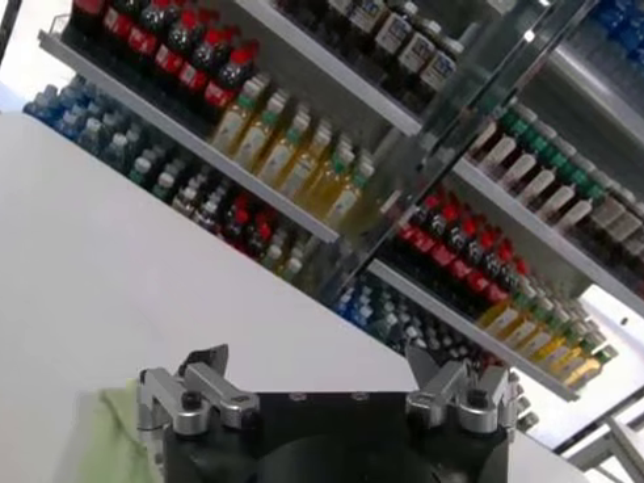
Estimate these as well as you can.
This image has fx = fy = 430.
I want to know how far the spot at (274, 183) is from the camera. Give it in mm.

1161 mm.

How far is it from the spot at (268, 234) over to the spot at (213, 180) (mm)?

280 mm.

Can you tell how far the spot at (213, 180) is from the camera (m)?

1.327 m.

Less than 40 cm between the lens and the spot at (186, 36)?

No.

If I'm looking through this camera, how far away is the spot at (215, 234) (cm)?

121.7 cm.

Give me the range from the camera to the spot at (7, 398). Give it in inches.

11.5 in.

